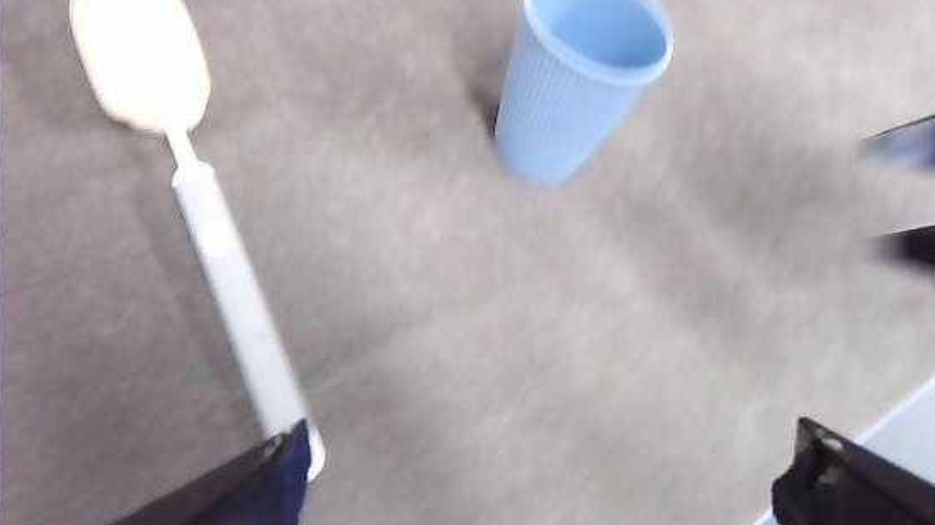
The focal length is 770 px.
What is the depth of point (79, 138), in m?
0.392
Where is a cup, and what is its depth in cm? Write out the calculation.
Pixel: (594, 34)
Opposite edges: (510, 60), (643, 89)
Span in the image = √((643 - 510)² + (89 - 60)²) = 136 px
Actual span ≈ 7.4 cm
Distance from the camera = focal length × actual span / span in the image = 770 × 7.4 / 136 = 41.9 cm
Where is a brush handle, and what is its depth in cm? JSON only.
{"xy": [272, 384], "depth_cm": 34.7}
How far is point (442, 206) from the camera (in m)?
0.447
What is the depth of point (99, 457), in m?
0.321
